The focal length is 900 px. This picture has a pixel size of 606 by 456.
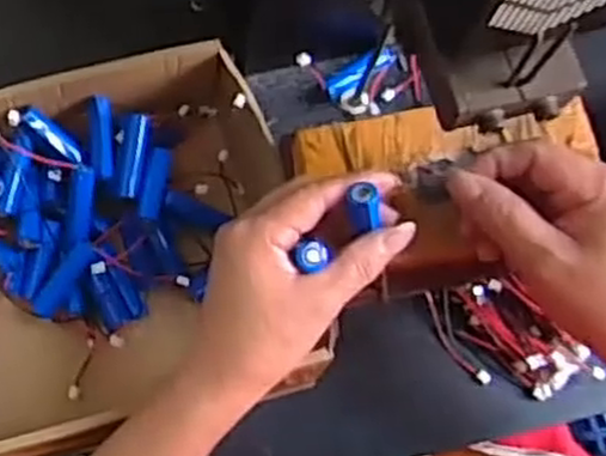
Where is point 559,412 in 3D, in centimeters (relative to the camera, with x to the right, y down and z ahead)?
(14.1, 10.5, 54.3)

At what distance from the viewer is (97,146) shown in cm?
52.4

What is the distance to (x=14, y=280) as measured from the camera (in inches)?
20.06

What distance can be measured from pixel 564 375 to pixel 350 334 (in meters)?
0.12

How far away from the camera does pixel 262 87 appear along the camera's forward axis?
0.60 meters

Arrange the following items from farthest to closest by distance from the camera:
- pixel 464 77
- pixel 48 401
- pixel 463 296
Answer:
pixel 463 296 → pixel 48 401 → pixel 464 77

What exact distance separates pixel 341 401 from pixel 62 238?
189 mm

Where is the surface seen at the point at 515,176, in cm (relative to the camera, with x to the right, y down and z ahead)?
(9.3, -2.3, 43.6)

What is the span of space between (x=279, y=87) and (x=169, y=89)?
0.09 metres

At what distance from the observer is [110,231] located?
0.53 m

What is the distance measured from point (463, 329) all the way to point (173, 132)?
21.2cm

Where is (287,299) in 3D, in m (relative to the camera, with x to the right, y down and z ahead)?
(-0.008, 0.033, 0.410)

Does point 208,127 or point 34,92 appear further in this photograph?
point 208,127

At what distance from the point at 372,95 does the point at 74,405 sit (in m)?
0.28

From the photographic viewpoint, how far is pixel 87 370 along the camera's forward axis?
50.3 centimetres

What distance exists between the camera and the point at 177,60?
0.53 metres

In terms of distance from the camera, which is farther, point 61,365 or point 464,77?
point 61,365

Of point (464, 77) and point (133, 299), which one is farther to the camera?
point (133, 299)

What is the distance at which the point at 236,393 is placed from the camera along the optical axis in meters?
0.40

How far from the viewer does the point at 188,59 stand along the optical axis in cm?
52.8

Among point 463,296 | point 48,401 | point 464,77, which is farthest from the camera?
point 463,296

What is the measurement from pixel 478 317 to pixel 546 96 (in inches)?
7.30

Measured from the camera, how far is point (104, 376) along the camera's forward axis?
1.641 feet
